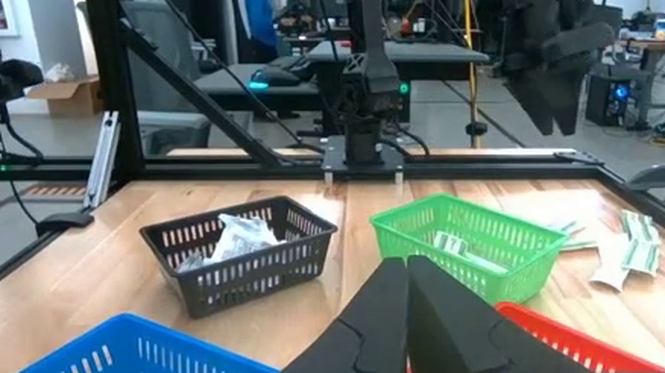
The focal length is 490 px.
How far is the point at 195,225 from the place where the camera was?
0.499 m

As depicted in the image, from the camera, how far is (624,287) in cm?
45.2

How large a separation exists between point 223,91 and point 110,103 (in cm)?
53.2

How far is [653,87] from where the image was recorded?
371.3 cm

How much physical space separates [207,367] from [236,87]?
3.482 ft

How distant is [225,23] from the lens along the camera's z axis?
3.335 metres

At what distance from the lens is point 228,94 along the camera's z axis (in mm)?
1253

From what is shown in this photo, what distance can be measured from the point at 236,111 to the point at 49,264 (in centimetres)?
79.0

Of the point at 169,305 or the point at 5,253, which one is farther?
the point at 5,253

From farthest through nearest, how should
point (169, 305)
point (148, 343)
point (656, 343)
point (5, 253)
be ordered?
point (5, 253), point (169, 305), point (656, 343), point (148, 343)

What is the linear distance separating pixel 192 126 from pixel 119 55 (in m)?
0.664

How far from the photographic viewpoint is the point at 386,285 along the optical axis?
0.283 ft

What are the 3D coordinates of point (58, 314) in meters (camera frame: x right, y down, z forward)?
(-0.236, 0.111, 0.439)

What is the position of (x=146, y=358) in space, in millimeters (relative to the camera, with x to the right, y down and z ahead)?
(-120, 112, 326)

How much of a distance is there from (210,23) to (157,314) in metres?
3.222

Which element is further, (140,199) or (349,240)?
(140,199)

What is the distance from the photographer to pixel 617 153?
3.175 meters

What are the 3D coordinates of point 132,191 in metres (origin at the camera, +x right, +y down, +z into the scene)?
(-0.292, 0.008, 0.744)

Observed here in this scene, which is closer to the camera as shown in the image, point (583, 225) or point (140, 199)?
point (583, 225)

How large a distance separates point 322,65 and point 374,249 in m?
0.802

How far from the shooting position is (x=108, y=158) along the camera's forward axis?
71.2 centimetres

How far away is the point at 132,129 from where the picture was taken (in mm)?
766

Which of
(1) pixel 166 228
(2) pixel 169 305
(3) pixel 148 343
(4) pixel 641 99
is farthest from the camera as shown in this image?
(4) pixel 641 99
